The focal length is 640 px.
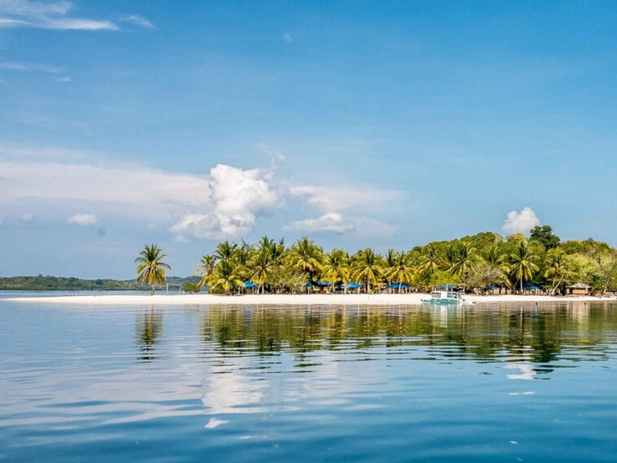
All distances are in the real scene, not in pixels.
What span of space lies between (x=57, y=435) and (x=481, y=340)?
2694 cm

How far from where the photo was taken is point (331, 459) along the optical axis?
39.7ft

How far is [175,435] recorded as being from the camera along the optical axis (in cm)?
1383

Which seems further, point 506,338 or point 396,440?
point 506,338

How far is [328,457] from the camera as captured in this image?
40.1ft

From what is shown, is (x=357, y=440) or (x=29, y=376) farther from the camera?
(x=29, y=376)

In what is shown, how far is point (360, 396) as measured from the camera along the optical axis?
60.6 ft

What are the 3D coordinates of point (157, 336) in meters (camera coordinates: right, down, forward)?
(-9.12, 6.36, 38.84)

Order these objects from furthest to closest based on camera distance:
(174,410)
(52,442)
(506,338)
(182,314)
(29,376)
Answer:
(182,314)
(506,338)
(29,376)
(174,410)
(52,442)

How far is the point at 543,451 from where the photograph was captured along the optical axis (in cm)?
1277

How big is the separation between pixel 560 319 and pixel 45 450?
5467cm

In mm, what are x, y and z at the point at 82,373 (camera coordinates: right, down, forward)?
(-8143, 5110, 23130)

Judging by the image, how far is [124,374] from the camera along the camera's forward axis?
22.7 m

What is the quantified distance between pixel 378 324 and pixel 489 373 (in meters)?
26.1

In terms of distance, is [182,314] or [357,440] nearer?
[357,440]

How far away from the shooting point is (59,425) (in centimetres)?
1490

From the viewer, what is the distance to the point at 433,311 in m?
74.8

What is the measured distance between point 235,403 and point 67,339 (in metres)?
22.8

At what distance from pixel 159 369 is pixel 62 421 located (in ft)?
28.2

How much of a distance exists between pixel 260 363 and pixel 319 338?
1134 cm

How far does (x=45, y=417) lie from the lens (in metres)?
15.8

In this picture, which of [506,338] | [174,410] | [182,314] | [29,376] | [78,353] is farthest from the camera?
[182,314]

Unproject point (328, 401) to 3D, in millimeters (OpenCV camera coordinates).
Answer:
(539, 4675, 17558)
